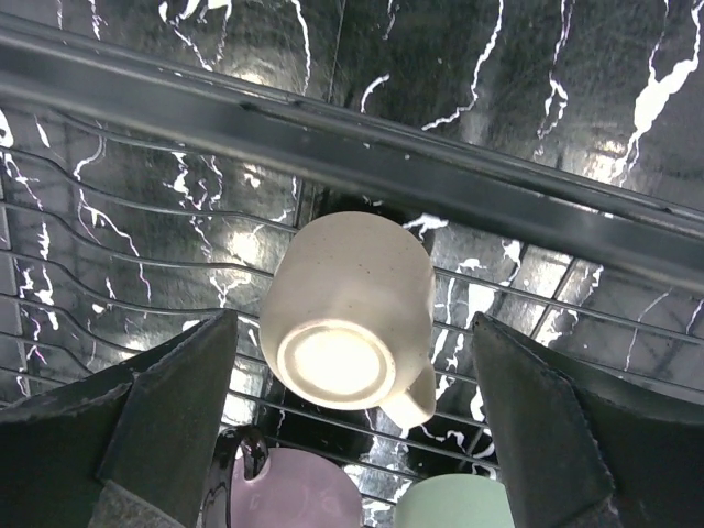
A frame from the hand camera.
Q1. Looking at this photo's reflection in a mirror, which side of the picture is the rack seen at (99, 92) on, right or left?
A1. right

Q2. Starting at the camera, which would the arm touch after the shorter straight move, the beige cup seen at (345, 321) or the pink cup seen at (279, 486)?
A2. the beige cup

